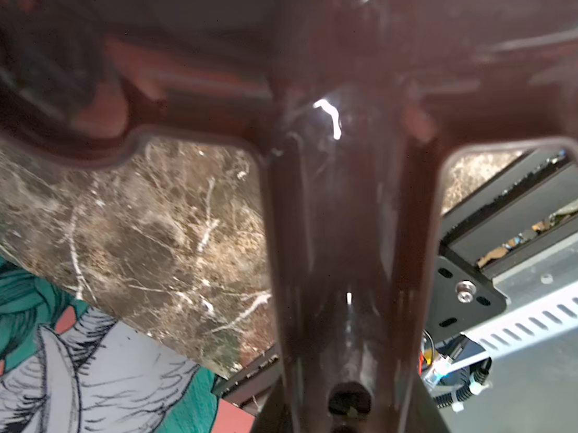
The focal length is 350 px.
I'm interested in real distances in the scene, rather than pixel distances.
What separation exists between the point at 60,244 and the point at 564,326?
1.445 feet

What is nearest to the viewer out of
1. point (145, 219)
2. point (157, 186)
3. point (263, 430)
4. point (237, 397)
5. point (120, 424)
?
point (263, 430)

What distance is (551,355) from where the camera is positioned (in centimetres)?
24.6

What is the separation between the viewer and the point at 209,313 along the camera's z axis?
0.379m

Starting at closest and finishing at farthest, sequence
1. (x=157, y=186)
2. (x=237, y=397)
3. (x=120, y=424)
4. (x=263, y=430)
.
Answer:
(x=263, y=430) < (x=157, y=186) < (x=120, y=424) < (x=237, y=397)

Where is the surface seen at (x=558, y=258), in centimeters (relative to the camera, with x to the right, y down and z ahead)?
(16.3, 2.4, 19.0)

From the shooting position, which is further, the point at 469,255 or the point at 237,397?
the point at 237,397

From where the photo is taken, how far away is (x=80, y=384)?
1.543ft

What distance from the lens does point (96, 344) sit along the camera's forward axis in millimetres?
498

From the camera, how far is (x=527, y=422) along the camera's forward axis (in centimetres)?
31.7

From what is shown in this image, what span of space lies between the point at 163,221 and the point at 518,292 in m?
0.271

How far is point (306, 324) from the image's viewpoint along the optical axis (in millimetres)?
74

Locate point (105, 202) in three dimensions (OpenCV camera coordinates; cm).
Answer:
(-14.4, -1.2, 31.5)

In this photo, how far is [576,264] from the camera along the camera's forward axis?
0.188 metres

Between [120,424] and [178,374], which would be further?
[178,374]

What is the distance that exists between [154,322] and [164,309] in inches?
1.51

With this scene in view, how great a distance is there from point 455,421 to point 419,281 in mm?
373

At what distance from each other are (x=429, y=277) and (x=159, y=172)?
0.218 metres

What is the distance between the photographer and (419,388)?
0.234 feet

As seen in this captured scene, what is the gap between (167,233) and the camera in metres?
0.313

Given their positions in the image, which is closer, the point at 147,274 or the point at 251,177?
the point at 251,177

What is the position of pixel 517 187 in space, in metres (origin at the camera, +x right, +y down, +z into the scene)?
(0.127, -0.015, 0.176)

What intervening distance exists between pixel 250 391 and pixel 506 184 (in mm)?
407
